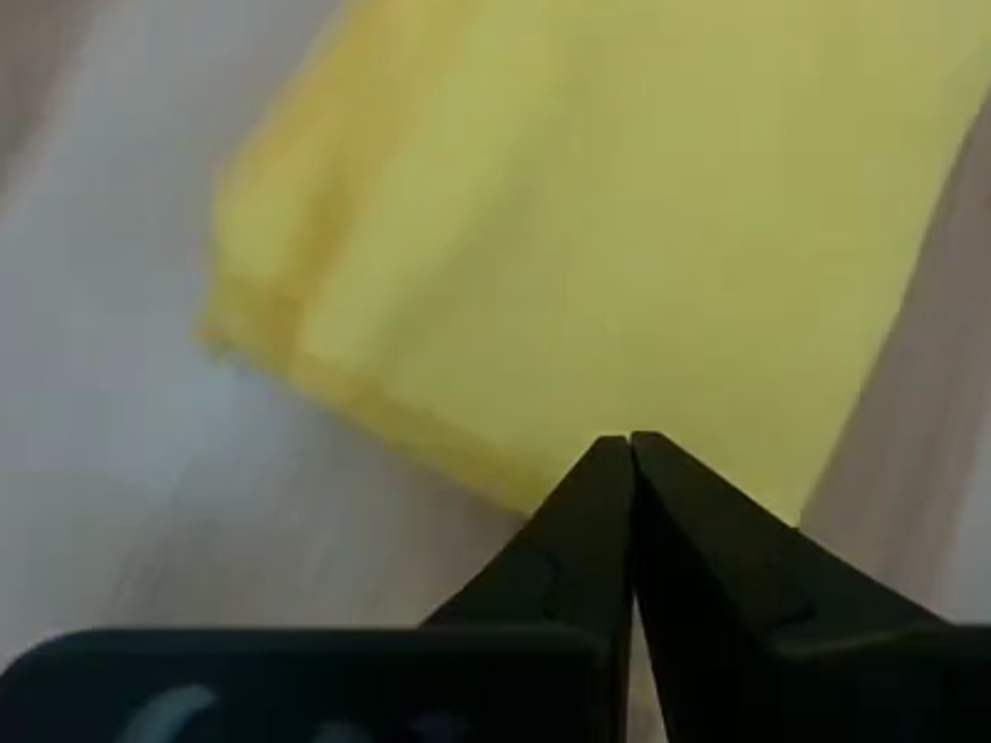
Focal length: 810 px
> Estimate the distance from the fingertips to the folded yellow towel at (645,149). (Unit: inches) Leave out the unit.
2.2
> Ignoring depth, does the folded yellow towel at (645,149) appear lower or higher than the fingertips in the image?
higher
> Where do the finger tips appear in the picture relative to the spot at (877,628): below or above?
above
